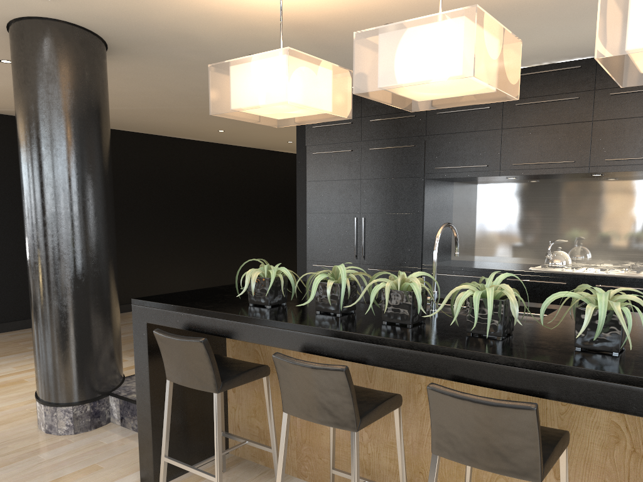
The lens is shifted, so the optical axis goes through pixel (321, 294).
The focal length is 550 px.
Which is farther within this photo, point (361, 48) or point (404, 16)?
point (404, 16)

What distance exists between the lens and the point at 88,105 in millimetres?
3730

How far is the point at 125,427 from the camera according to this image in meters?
3.98

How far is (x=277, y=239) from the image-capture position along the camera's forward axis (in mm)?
11254

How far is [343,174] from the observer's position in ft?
19.0

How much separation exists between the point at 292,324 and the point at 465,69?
3.97ft

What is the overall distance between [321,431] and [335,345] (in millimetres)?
1015

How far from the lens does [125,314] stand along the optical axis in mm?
8349

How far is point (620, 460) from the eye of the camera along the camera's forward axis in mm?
2192

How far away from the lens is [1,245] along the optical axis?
23.0ft

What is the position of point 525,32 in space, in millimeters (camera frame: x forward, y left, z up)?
(3740, -1379, 1763)

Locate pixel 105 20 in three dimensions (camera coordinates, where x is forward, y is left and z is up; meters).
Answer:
(3.51, 1.37, 1.73)

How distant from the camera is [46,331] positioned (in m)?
3.76

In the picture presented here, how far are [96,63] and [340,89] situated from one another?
75.9 inches

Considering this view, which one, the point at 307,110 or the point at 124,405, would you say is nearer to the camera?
the point at 307,110

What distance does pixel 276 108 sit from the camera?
2886mm

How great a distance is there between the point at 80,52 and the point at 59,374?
85.0 inches

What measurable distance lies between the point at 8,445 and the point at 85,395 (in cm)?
56

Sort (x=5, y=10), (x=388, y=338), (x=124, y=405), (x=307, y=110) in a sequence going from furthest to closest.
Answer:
(x=124, y=405), (x=5, y=10), (x=307, y=110), (x=388, y=338)

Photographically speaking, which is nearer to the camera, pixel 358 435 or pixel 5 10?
pixel 358 435

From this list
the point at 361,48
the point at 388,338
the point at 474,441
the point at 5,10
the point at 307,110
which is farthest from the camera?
the point at 5,10

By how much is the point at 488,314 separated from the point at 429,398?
0.39 meters

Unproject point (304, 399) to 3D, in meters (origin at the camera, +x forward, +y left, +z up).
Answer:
(2.27, 0.07, -0.43)
